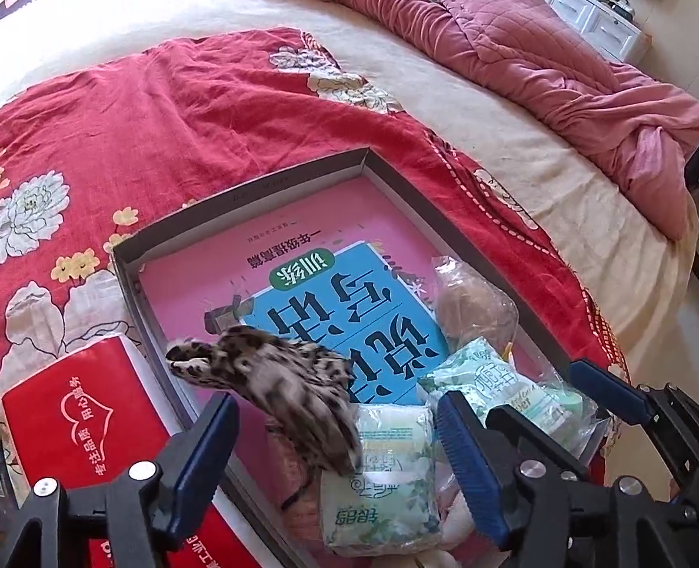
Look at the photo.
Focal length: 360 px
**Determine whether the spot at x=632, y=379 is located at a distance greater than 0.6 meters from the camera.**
No

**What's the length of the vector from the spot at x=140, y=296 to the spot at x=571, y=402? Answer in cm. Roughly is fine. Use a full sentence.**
The direct distance between the spot at x=140, y=296 and the spot at x=571, y=402 works out to 29 centimeters.

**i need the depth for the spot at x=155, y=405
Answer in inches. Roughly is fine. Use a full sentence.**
The range from the camera to the spot at x=155, y=405 is 5 inches.

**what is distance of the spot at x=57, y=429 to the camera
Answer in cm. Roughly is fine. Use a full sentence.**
The spot at x=57, y=429 appears at a camera distance of 10 centimeters.

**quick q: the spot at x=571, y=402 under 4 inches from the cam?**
No

